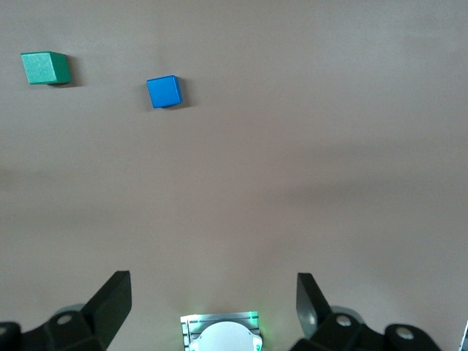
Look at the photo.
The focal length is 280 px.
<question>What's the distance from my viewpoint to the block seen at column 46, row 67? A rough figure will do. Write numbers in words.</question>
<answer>forty-eight centimetres</answer>
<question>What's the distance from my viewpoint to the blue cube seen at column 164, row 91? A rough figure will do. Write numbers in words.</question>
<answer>fifty centimetres</answer>
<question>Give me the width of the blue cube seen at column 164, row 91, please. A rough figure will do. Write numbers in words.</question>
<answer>five centimetres</answer>
